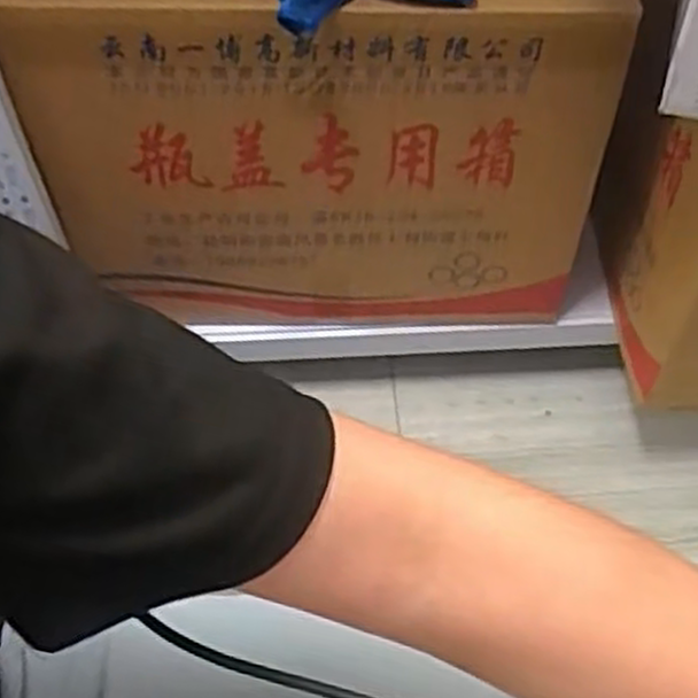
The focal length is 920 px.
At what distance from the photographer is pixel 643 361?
1.06 meters

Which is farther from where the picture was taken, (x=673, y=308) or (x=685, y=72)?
(x=673, y=308)

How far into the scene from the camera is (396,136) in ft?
3.02

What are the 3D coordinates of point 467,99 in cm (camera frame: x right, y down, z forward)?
(11.6, -24.2, 88.1)

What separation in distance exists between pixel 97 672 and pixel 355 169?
0.59 m

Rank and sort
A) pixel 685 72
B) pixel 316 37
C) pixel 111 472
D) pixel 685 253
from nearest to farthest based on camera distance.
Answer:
pixel 111 472 → pixel 685 72 → pixel 316 37 → pixel 685 253

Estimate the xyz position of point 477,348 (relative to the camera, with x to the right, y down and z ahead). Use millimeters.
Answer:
(170, -1, 1206)

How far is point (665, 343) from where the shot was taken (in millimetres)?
1010

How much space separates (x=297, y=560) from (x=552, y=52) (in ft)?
2.14

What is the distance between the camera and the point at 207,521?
0.950ft

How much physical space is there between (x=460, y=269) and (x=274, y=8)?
1.307 ft

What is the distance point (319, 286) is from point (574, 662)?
817 mm

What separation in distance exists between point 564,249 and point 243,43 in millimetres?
445

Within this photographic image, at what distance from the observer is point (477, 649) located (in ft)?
1.10

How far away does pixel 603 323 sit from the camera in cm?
116.9

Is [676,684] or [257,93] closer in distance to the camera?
[676,684]

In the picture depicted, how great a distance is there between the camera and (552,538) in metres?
0.32

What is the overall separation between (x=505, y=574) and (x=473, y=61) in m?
0.63

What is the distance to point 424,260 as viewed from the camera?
107.3 centimetres

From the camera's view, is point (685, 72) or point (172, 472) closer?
point (172, 472)

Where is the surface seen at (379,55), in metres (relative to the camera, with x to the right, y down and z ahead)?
(0.029, -0.271, 0.844)

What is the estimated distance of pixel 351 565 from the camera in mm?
325

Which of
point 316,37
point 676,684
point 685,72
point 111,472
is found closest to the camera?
point 111,472
